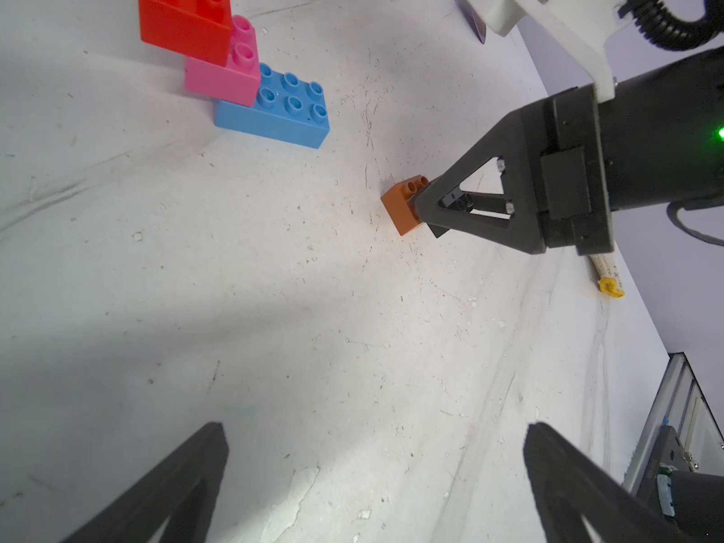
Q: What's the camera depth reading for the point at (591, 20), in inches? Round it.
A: Around 5 inches.
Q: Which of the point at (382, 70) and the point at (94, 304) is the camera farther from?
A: The point at (382, 70).
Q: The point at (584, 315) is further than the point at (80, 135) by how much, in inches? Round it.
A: Around 8 inches.
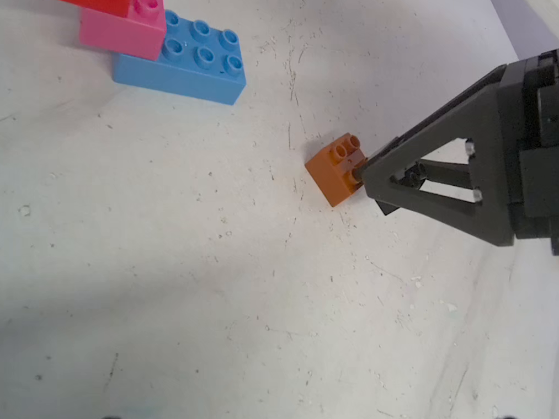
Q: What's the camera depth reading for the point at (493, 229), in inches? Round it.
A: Around 6 inches.
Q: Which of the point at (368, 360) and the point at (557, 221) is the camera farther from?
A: The point at (368, 360).
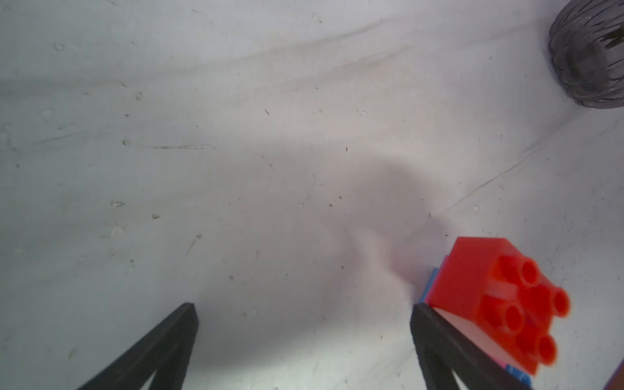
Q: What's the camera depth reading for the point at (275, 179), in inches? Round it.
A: Around 5 inches.
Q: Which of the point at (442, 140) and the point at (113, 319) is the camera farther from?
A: The point at (442, 140).
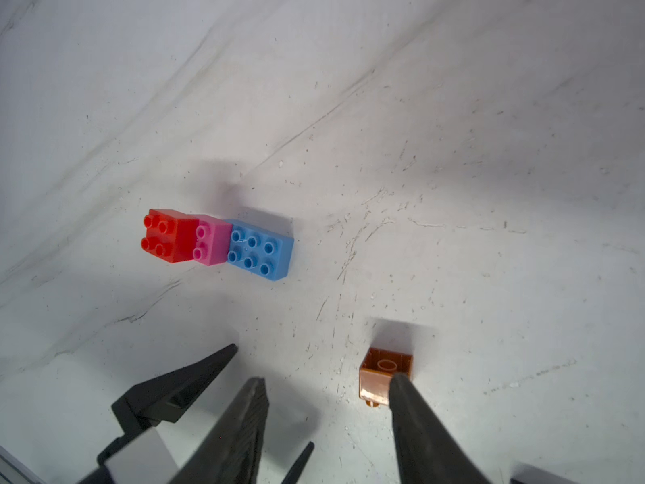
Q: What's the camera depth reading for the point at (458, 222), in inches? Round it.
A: Around 7 inches.
